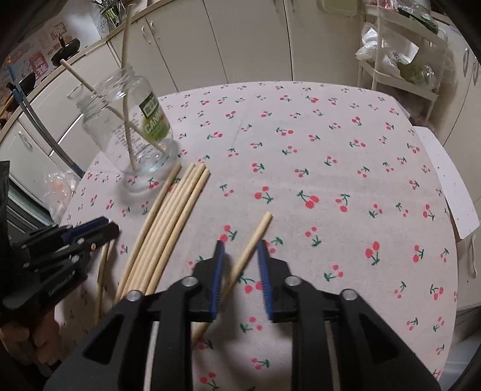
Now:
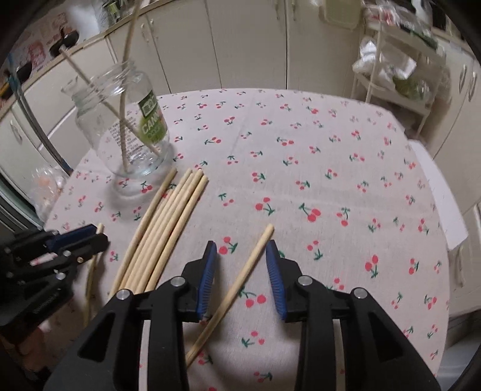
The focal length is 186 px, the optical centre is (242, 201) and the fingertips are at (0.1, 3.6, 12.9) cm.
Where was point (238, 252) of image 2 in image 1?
[238, 240]
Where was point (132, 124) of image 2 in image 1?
[136, 125]
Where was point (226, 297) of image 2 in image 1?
[226, 283]
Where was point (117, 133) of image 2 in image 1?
[122, 134]
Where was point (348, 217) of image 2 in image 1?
[347, 203]
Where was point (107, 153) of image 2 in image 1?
[116, 154]
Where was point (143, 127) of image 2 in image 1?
[146, 127]
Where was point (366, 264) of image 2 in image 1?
[366, 251]
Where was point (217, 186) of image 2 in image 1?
[218, 179]
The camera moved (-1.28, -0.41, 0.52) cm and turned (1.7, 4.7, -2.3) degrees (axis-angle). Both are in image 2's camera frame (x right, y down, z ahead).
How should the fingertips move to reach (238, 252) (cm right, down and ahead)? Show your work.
In image 1: (238, 240)
Lens distortion: small
Corrected for the turn = (238, 240) rotated by (-1.7, -4.7, 2.3) degrees = (221, 246)
Parallax in x = 221 − 238 = -17 px
Pixels from centre = 221 − 242 = -21 px
Depth = (focal length × move right − pixels from centre × move ahead) ÷ parallax = (186 × (-1.28) − (-21) × 0.52) ÷ (-17) = (-238.08 − (-10.92)) ÷ (-17) = -227.16 ÷ (-17) = 13.4 cm
Right of the camera ≈ -0.2 cm
Down from the camera ≈ 3.8 cm
From the fingertips = (right, down, depth) − fingertips = (-0.2, 3.8, 13.4) − (0.1, 3.6, 12.9) = (-0.3, 0.2, 0.5) cm
Between the fingers? yes
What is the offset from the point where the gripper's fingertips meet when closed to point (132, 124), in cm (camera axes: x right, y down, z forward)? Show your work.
In image 1: (136, 125)
Lens distortion: large, but it has little effect on this depth
Corrected for the turn = (136, 125) rotated by (-1.7, -4.7, 2.3) degrees = (119, 123)
Parallax in x = 119 − 132 = -13 px
Pixels from centre = 119 − 242 = -123 px
Depth = (focal length × move right − pixels from centre × move ahead) ÷ parallax = (186 × (-1.28) − (-123) × 0.52) ÷ (-13) = (-238.08 − (-63.96)) ÷ (-13) = -174.12 ÷ (-13) = 13.4 cm
Right of the camera ≈ -9.8 cm
Down from the camera ≈ -6.9 cm
From the fingertips = (right, down, depth) − fingertips = (-9.8, -6.9, 13.4) − (0.1, 3.6, 12.9) = (-9.9, -10.5, 0.5) cm
Between the fingers? no
